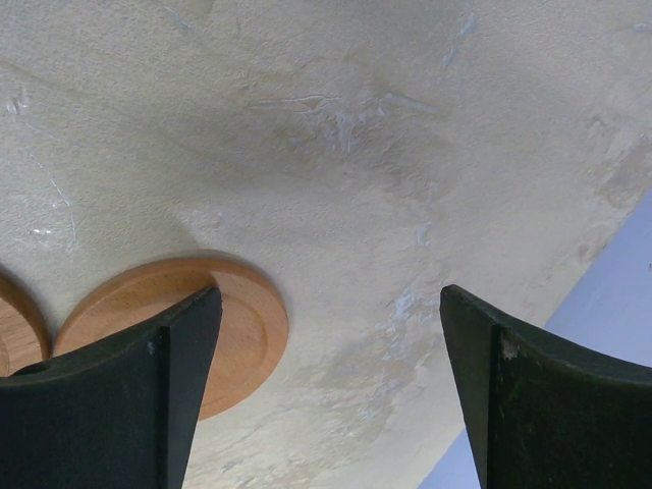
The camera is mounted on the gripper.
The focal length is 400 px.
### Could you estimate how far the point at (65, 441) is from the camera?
It's roughly 6.4 centimetres from the lens.

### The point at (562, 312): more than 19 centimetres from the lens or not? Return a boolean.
True

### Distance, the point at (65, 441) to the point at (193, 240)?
About 8.6 centimetres, straight-line.

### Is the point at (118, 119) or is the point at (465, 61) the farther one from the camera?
The point at (465, 61) is further away.

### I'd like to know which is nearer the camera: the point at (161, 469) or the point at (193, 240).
the point at (161, 469)

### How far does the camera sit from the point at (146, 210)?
Close to 13.0 centimetres.

